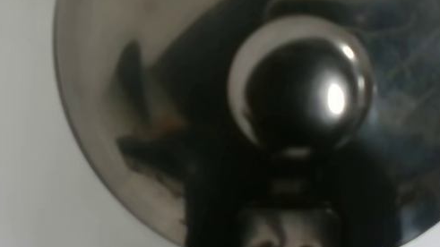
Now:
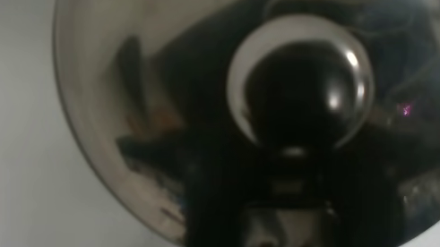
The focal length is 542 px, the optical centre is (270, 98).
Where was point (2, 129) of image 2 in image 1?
[49, 244]
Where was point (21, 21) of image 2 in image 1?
[57, 164]
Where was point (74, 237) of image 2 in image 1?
out of view
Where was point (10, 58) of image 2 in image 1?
[51, 192]
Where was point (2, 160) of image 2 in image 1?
out of view
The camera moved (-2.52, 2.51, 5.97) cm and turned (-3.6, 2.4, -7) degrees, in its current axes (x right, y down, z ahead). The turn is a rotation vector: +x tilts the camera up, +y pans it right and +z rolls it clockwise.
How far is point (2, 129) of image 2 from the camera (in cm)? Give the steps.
In image 1: (49, 244)
Lens distortion: small
Without the rotation = (49, 244) rotated by (3.6, -2.4, 7) degrees = (11, 181)
Disparity in y = 181 - 129 = 52 px
Pixels from centre = 181 - 98 = 83 px
Depth = (focal length * move down - pixels from centre * move ahead) / disparity = (542 * 2.51 - 83 * 5.97) / 52 = (1360.42 - 495.51) / 52 = 864.91 / 52 = 16.6 cm
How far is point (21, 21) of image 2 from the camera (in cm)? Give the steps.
In image 1: (57, 164)
Lens distortion: small
Without the rotation = (57, 164) rotated by (3.6, -2.4, 7) degrees = (27, 102)
Disparity in y = 102 - 21 = 81 px
Pixels from centre = 102 - 98 = 4 px
Depth = (focal length * move down - pixels from centre * move ahead) / disparity = (542 * 2.51 - 4 * 5.97) / 81 = (1360.42 - 23.88) / 81 = 1336.54 / 81 = 16.5 cm
